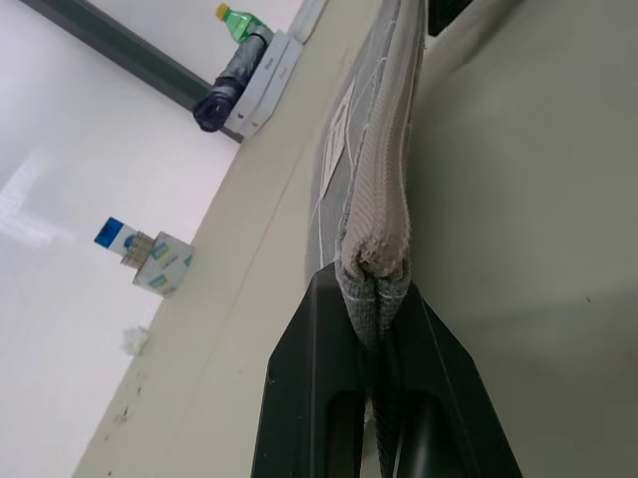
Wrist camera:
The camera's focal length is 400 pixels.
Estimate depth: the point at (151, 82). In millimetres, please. 980mm, roughly.
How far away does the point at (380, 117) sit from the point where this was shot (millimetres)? The depth is 85mm.
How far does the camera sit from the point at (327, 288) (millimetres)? I'd estimate 72mm.
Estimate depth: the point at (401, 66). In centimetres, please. Close to 10.1cm.
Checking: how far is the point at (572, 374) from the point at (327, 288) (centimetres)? roughly 5.4cm
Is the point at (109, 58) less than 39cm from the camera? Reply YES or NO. NO
